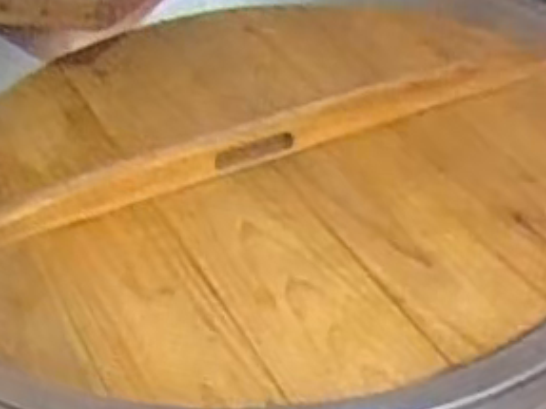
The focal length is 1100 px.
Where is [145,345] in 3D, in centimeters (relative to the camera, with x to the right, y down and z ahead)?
(-10.4, 11.5, 88.8)

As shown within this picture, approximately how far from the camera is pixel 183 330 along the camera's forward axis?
90.3 cm

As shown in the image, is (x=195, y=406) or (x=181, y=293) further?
(x=181, y=293)

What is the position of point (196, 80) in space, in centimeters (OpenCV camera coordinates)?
(-8.7, -14.0, 125.4)

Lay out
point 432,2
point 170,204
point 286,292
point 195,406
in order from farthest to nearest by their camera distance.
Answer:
point 432,2 → point 170,204 → point 286,292 → point 195,406

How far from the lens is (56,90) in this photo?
125.5 cm

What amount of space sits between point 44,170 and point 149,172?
0.148 metres

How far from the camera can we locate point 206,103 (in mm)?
1219

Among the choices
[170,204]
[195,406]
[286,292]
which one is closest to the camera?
[195,406]

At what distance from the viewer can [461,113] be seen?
1.137 m

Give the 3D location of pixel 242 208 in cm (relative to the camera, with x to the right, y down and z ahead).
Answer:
(-2.9, 0.4, 104.2)

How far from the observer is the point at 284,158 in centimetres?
111.5

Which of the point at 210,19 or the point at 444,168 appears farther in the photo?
the point at 210,19

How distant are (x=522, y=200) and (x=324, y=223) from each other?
179 millimetres

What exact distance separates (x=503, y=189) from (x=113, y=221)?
1.188ft

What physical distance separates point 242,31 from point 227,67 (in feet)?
0.211

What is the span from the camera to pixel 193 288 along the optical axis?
3.109ft

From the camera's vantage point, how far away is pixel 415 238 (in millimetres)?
996

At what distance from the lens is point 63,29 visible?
1.270 metres

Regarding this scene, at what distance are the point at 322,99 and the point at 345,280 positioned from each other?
0.264 metres

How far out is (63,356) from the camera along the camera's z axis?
881 millimetres

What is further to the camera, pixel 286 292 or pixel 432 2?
pixel 432 2

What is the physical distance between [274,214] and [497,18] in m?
0.417
